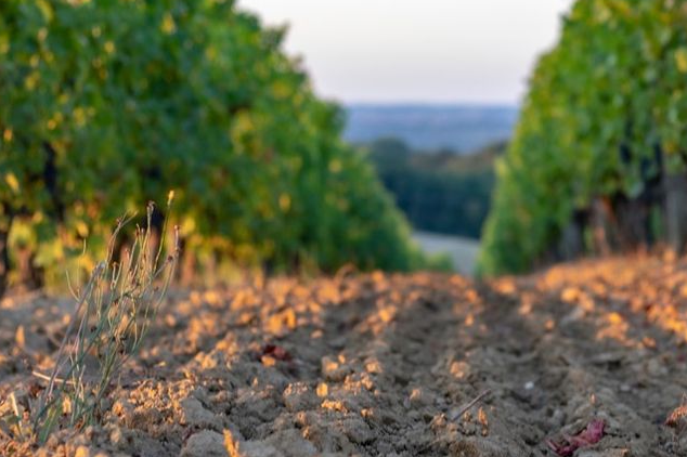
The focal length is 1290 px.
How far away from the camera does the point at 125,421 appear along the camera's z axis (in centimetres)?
505

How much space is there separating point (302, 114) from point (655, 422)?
2392 cm

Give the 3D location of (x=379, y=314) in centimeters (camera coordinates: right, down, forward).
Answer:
(28, 67, 1002)

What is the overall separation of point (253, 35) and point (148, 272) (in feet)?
64.0

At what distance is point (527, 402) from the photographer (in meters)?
6.78

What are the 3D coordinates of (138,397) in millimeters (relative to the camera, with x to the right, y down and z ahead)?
(-876, 728, 5632)

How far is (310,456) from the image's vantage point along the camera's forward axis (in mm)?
4576

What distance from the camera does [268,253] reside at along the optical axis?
2404 cm

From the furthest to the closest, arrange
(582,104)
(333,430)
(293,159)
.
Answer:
(293,159) > (582,104) > (333,430)

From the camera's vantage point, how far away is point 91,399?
550cm

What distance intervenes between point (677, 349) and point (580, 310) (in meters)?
2.69

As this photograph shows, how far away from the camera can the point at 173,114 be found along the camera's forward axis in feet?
57.2

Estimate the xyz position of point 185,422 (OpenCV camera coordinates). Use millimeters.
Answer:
(-608, 756, 5080)

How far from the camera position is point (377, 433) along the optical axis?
5385mm

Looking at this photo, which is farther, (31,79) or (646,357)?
(31,79)

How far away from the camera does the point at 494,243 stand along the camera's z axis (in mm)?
50582

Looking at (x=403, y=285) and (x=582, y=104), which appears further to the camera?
(x=582, y=104)

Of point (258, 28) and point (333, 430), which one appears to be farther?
point (258, 28)

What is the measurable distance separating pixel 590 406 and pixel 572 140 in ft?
54.9

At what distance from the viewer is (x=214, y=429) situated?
5.15m

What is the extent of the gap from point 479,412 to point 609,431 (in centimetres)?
58

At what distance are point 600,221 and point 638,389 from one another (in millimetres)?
20614

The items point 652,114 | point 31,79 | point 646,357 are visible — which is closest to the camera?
point 646,357
